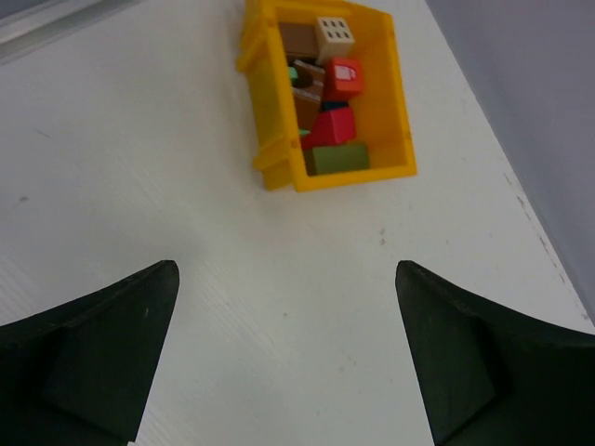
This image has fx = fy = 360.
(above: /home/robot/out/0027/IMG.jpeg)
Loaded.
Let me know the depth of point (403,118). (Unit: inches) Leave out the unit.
12.1
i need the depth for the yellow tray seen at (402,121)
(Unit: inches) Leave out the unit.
12.1
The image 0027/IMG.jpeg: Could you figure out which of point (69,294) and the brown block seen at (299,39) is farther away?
brown block seen at (299,39)
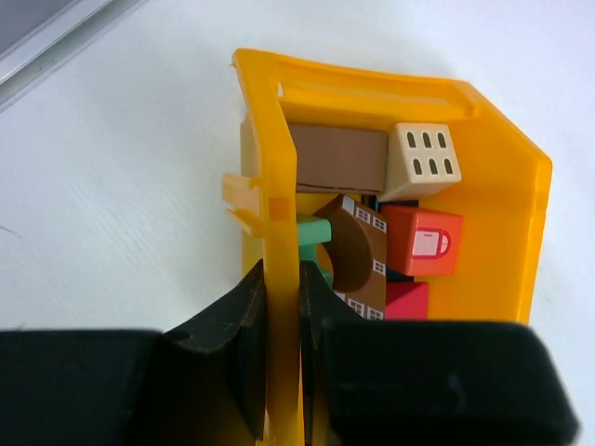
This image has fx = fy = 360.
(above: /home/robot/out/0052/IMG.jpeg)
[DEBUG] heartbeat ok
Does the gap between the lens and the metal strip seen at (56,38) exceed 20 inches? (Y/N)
N
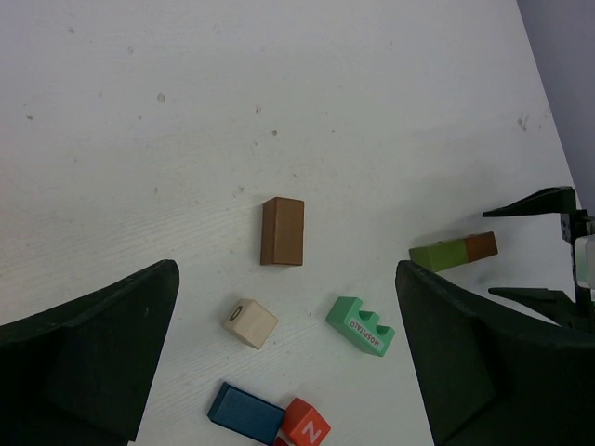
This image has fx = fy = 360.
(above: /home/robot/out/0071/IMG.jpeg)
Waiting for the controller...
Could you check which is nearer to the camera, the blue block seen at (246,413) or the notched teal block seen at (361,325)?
blue block
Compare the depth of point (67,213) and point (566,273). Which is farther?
point (566,273)
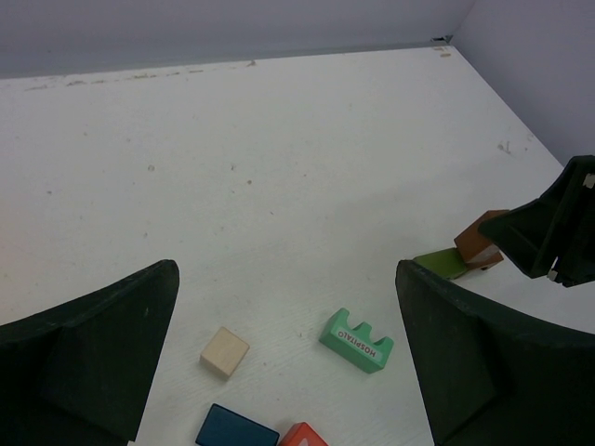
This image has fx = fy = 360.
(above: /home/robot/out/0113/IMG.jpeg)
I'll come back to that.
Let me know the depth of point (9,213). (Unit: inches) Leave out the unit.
13.1
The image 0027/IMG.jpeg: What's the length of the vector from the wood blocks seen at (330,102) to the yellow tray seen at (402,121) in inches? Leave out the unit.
2.8
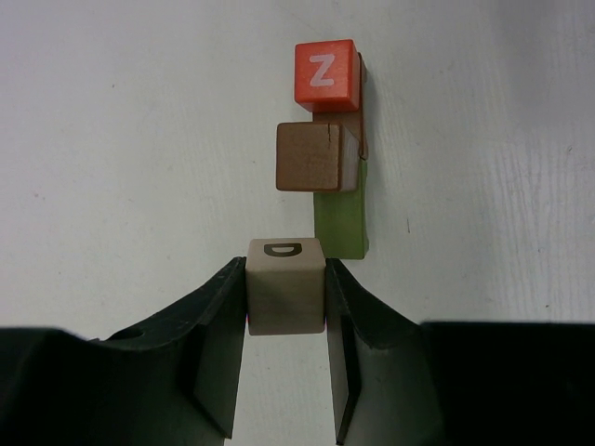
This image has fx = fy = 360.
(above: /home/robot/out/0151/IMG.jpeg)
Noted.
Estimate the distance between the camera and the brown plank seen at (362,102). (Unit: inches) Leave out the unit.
8.3
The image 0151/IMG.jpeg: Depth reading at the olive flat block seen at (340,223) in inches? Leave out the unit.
8.7
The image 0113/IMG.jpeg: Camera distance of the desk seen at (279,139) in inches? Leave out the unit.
18.5
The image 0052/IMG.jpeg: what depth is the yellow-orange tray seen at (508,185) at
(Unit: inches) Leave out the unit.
7.1
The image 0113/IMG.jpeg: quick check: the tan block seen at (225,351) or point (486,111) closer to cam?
tan block seen at (225,351)
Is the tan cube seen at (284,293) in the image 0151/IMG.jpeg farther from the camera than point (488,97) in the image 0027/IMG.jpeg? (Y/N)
N
